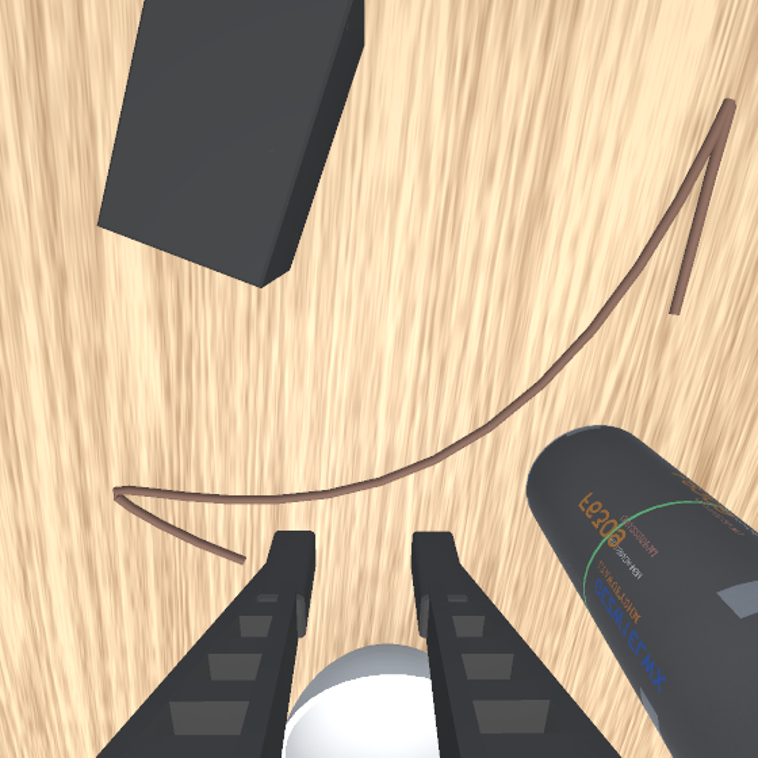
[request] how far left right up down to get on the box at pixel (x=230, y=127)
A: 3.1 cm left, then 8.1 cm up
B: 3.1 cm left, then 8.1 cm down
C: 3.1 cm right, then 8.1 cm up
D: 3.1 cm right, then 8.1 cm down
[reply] A: 3.1 cm left, then 8.1 cm up
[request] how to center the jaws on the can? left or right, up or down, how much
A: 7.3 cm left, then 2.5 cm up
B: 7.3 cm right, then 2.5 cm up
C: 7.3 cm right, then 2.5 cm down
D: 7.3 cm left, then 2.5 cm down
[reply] C: 7.3 cm right, then 2.5 cm down
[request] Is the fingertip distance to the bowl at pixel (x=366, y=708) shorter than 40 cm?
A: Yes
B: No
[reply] A: Yes
